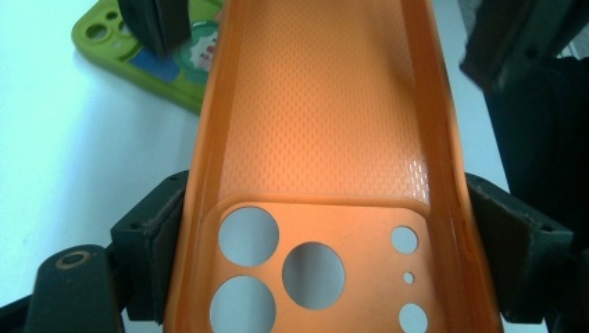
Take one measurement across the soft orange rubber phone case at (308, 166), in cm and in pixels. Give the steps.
True size ≈ 7.3 cm
Edges: (192, 166), (461, 166)
Apparent size = 461 − 192 = 269 px
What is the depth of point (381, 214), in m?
0.081
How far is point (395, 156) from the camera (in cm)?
9.0
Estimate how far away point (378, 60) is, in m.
0.107
